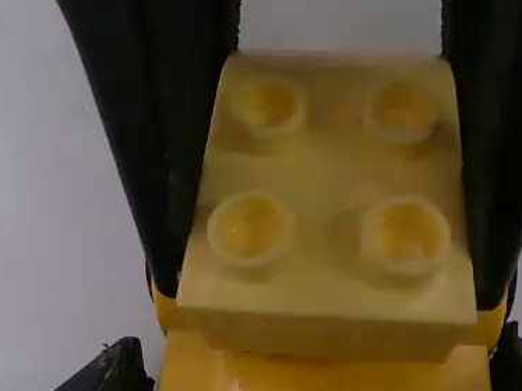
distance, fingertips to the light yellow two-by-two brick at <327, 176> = 4.3 cm.
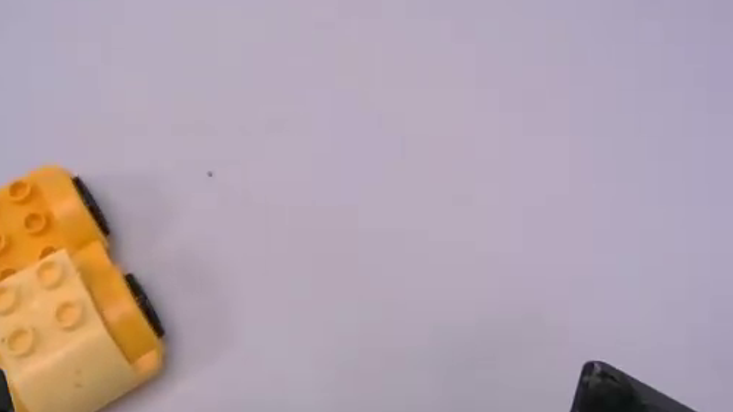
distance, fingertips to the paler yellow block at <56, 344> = 11.4 cm.
